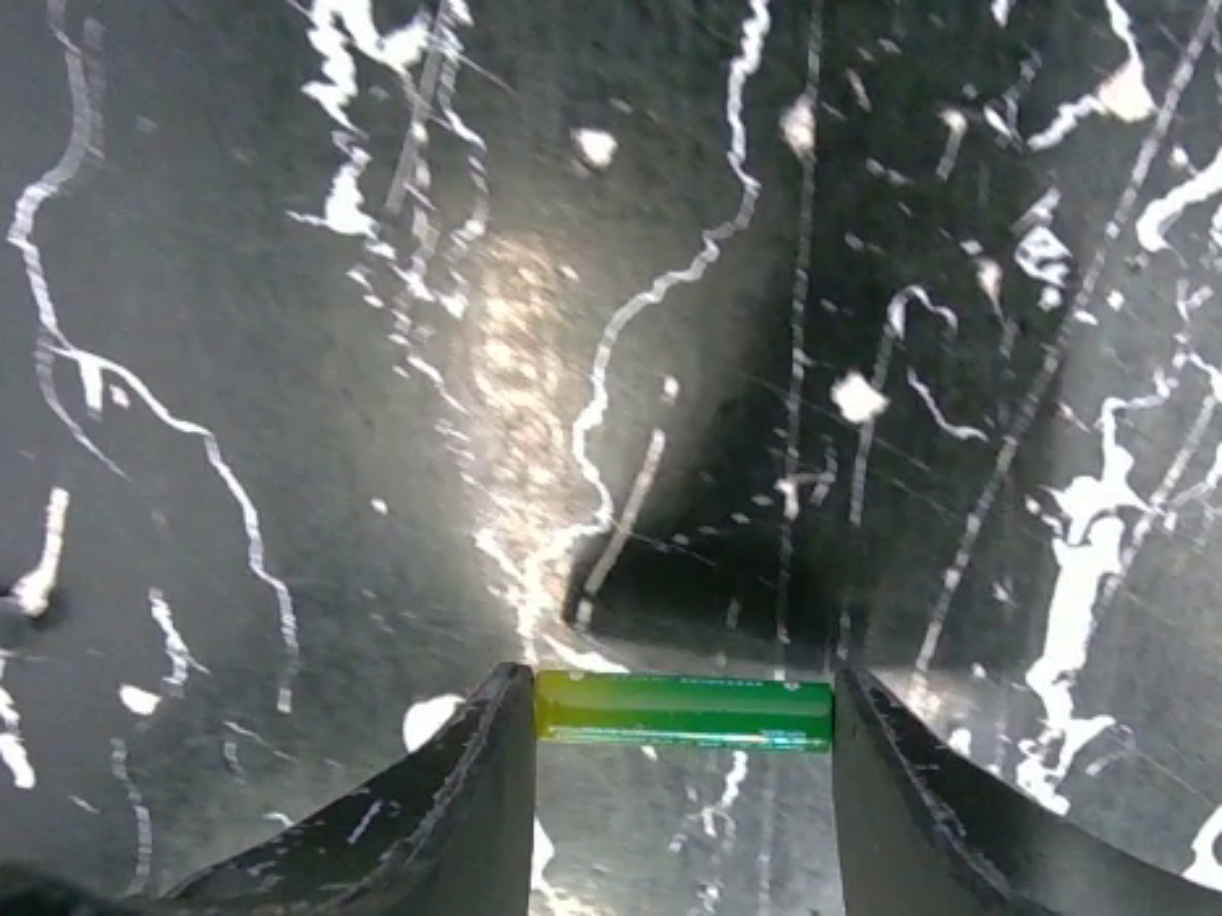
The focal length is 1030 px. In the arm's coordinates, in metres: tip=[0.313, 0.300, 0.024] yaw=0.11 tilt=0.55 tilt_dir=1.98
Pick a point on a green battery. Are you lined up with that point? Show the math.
Green battery: pixel (634, 710)
Going straight down, the gripper lands at: (694, 699)
Offset right in the image: about -0.008 m
Offset up in the image: about 0.001 m
Image right, in the arm's axes = (cos(yaw), sin(yaw)) = (cos(0.11), sin(0.11)) = (0.994, 0.110)
Image up, in the arm's axes = (-sin(yaw), cos(yaw)) = (-0.110, 0.994)
Move = offset right * image right + offset up * image up = -0.008 * (0.994, 0.110) + 0.001 * (-0.110, 0.994) = (-0.008, 0.000) m
Target = tip + move = (0.313, 0.300) + (-0.008, 0.000) = (0.305, 0.300) m
Length of the move = sqrt((-0.008)^2 + 0.000^2) = 0.008 m
Lined up (within 0.02 m)? 0.008 < 0.02, so yes
